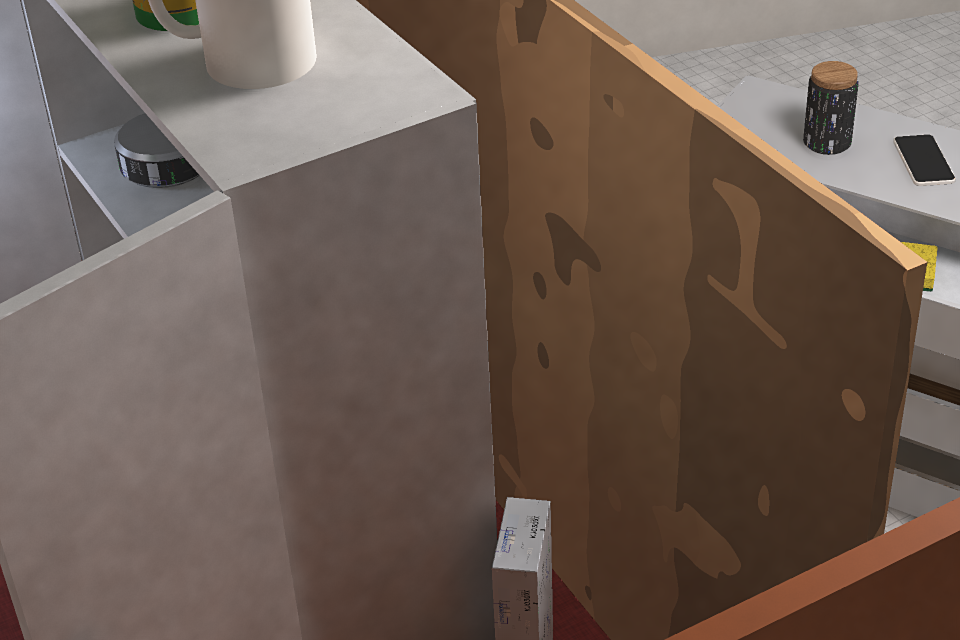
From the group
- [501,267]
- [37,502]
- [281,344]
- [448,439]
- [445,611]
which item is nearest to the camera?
[37,502]

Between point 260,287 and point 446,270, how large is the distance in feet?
0.517

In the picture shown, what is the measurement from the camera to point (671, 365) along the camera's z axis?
169.8cm

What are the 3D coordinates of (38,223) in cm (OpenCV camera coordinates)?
(-42.5, -9.3, 158.4)

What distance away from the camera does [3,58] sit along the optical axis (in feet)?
4.835

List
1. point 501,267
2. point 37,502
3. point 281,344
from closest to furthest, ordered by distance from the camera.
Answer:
point 37,502 < point 281,344 < point 501,267

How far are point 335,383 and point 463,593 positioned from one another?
31.1 cm

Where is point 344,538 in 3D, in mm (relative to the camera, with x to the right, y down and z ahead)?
(-112, 180, 1358)

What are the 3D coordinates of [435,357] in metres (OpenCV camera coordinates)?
(-0.035, 0.030, 1.302)

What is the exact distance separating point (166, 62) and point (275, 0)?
0.123m

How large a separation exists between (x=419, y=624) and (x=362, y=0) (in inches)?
37.30

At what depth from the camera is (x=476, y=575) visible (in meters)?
1.477

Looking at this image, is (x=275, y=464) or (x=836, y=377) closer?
(x=275, y=464)

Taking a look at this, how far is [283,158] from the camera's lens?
44.89 inches

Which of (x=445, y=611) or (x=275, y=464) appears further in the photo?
(x=445, y=611)

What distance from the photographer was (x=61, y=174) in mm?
1566

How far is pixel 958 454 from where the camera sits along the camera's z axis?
8.967 feet

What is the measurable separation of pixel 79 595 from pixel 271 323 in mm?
236

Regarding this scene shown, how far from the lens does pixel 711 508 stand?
1727mm

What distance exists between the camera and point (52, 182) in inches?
61.50

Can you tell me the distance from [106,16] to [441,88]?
0.986 ft

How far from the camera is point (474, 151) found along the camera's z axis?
121.0cm
